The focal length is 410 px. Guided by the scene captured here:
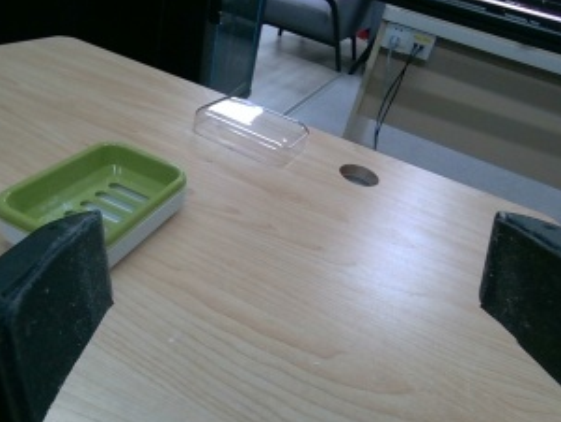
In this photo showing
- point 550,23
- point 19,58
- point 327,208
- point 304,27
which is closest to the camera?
point 327,208

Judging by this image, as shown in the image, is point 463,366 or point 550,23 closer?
point 463,366

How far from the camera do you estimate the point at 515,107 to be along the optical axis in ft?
4.351

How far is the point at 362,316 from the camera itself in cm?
30.7

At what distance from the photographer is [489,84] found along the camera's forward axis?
132.4cm

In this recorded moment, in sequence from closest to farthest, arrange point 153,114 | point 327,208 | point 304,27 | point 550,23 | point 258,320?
1. point 258,320
2. point 327,208
3. point 153,114
4. point 550,23
5. point 304,27

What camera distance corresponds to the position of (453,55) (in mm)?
1325

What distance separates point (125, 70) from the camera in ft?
1.999

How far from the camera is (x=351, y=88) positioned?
2.876 m

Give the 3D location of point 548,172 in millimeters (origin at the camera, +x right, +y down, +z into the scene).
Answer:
(908, -129, 1379)

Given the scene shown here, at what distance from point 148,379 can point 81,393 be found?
0.116ft

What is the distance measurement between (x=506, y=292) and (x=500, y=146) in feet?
4.958

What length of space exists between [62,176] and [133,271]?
0.339 feet

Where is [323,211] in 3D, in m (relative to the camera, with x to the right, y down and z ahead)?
(0.043, 0.001, 0.410)

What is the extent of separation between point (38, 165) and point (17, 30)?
0.932 m

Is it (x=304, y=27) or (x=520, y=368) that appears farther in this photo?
(x=304, y=27)

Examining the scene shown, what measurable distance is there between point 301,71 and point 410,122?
1676mm

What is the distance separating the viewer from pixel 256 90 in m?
2.490

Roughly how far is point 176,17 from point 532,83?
47.82 inches

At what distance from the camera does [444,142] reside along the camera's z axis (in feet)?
4.819

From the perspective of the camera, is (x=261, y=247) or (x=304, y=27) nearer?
(x=261, y=247)

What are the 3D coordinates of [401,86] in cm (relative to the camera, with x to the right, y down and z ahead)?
(42.7, -43.8, 143.9)

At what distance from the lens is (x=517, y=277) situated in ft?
0.271
